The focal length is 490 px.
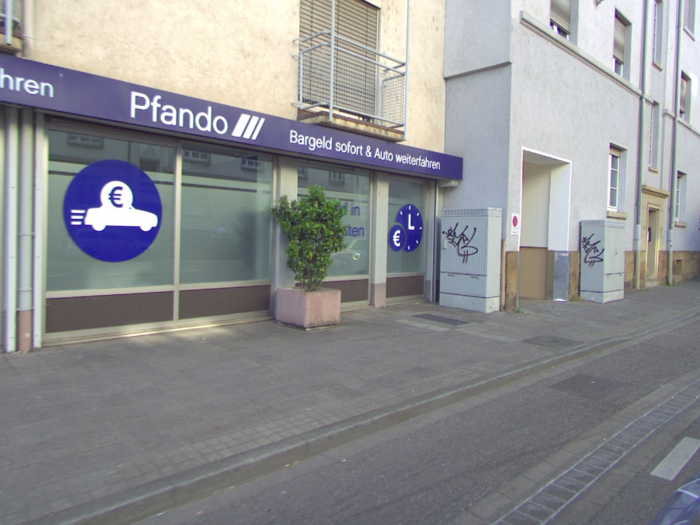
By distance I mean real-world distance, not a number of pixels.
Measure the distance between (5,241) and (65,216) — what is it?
665mm

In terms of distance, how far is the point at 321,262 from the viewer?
7021 mm

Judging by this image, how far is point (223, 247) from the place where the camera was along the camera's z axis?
22.4ft

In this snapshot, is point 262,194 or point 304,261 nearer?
point 304,261

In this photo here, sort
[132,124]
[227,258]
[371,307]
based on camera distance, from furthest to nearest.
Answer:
[371,307], [227,258], [132,124]

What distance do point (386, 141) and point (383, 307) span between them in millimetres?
2800

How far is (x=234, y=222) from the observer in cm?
694

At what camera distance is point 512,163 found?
968 centimetres

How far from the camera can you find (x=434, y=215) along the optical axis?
34.1 feet

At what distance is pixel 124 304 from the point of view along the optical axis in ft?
19.0

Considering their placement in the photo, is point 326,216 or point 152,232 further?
point 326,216

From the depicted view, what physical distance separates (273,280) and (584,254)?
8075 millimetres

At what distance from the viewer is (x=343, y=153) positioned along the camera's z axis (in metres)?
7.66

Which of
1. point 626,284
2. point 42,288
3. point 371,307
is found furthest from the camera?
point 626,284

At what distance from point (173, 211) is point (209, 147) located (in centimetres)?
161

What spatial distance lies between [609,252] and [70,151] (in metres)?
11.4

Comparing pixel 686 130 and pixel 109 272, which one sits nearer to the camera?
pixel 109 272

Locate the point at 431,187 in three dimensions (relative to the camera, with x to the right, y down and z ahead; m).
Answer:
(1.65, -1.50, 10.39)

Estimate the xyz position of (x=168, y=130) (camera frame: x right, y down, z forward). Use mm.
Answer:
(-2257, -1577, 5899)

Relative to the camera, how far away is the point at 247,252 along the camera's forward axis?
7.53m

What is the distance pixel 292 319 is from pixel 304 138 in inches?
98.8

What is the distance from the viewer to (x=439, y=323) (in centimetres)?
784

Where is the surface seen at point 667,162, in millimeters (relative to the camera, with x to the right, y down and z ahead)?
(10146, -3137, 17053)
